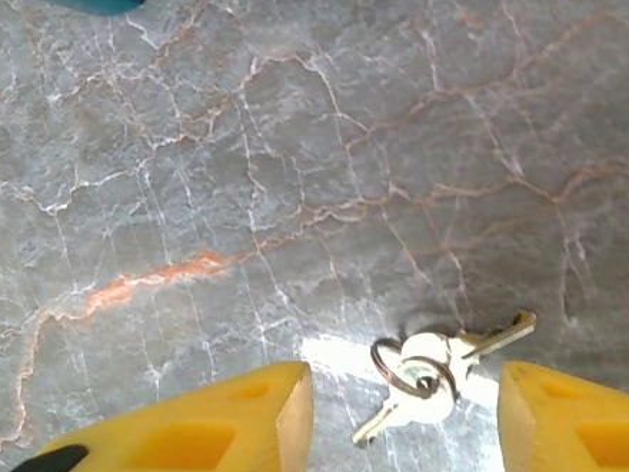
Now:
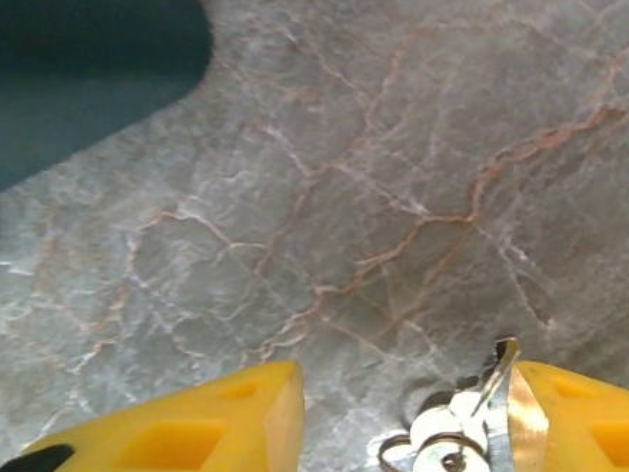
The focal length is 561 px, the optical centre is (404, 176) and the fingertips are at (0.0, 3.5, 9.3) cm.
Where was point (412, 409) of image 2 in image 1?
[415, 325]
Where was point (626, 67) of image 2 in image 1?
out of view
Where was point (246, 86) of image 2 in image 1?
out of view
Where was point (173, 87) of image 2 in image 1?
out of view
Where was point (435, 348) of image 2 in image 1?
[463, 288]
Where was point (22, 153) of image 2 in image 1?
out of view
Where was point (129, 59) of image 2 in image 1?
out of view
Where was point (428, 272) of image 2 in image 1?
[493, 224]
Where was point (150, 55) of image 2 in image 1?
out of view
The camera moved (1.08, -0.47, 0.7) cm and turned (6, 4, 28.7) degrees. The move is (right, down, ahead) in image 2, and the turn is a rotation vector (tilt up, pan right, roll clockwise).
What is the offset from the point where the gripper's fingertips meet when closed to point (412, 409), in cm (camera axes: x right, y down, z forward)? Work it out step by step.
Match in image 1: (415, 325)
Lens distortion: small
Corrected for the turn = (415, 325) rotated by (-6, -4, -28.7) degrees = (464, 372)
Parallax in x = 464 - 412 = 52 px
Pixels from centre = 464 - 404 = 60 px
Depth = (focal length × move right - pixels from centre × move ahead) / parallax = (561 × 1.08 - 60 × 0.7) / 52 = (605.88 - 42) / 52 = 563.88 / 52 = 10.8 cm
Right of the camera = (x - centre x) × depth / focal length = (412 - 404) × 10.8 / 561 = 0.2 cm
Down from the camera = (y - centre y) × depth / focal length = (409 - 176) × 10.8 / 561 = 4.5 cm
Offset = (right, down, depth) - fingertips = (0.2, 4.5, 10.8) - (0.0, 3.5, 9.3) = (0.2, 1.0, 1.5) cm
Would the fingertips close on that exact spot? maybe
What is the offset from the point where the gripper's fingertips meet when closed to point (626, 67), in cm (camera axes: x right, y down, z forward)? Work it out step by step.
Match in image 1: out of view, so can't triangulate
Estimated depth ≈ 8.8 cm
Right of the camera = (x - centre x) × depth / focal length = (626 - 404) × 8.8 / 561 = 3.5 cm
Down from the camera = (y - centre y) × depth / focal length = (67 - 176) × 8.8 / 561 = -1.7 cm
Offset = (right, down, depth) - fingertips = (3.5, -1.7, 8.8) - (0.0, 3.5, 9.3) = (3.5, -5.2, -0.5) cm
Would the fingertips close on that exact spot? no
